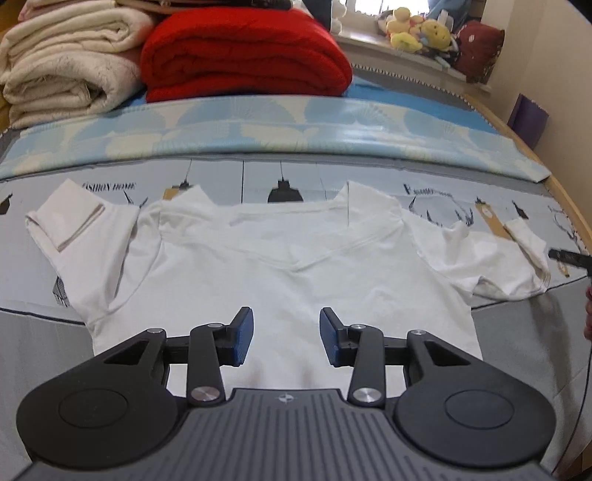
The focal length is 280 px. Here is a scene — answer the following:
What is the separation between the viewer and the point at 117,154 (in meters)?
0.451

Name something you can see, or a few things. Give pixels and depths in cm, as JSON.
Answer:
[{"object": "pale blue folded cover", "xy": [281, 129], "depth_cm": 54.9}, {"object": "red blanket", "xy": [244, 51], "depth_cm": 54.1}, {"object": "white cotton V-neck T-shirt", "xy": [296, 259], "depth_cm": 35.8}, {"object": "grey printed sheet", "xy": [236, 173], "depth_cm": 45.5}]

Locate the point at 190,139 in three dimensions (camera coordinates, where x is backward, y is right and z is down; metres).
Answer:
(-0.499, -0.197, -0.217)

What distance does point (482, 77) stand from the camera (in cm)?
96.6

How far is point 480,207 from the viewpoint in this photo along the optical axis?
19.38 inches

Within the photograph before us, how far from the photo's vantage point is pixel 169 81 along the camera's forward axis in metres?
0.588

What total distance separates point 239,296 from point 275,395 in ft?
0.852

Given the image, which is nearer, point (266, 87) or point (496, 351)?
point (496, 351)

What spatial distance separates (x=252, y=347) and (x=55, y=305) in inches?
10.78

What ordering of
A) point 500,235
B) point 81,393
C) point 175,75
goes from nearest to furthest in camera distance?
1. point 81,393
2. point 500,235
3. point 175,75

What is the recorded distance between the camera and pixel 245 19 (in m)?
0.486

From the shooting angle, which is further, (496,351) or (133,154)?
(133,154)

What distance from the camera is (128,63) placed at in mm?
528

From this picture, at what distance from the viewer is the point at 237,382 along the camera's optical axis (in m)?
0.248

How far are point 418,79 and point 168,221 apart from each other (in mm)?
1326

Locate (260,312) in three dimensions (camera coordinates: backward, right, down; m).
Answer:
(-0.301, -0.032, 0.072)

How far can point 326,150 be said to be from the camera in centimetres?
52.2

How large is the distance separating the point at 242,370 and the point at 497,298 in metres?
0.398
